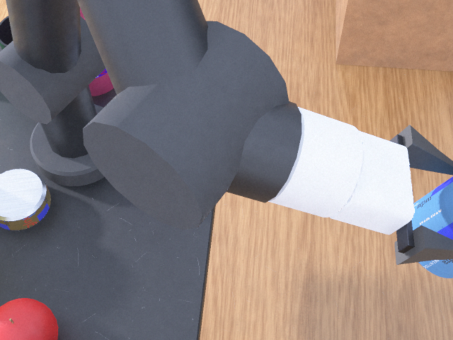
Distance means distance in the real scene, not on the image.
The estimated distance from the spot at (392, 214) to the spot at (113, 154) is 21 cm.
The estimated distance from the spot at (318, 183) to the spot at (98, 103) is 63 cm.
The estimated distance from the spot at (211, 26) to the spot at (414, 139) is 20 cm.
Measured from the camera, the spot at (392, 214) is 47 cm away.
